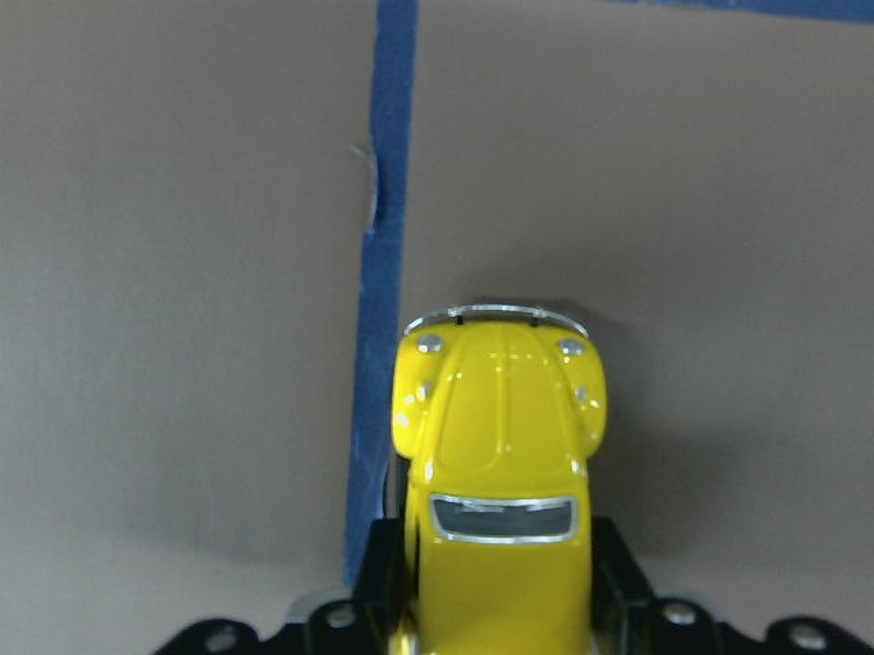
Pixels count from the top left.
Should the gripper go up or down in the onboard camera view so it's aimed squarely at the blue tape crossing at (369, 456)?
1. up
2. down
-> 1.
right of the claw: the blue tape crossing at (369, 456)?
1. No
2. Yes
-> 1.
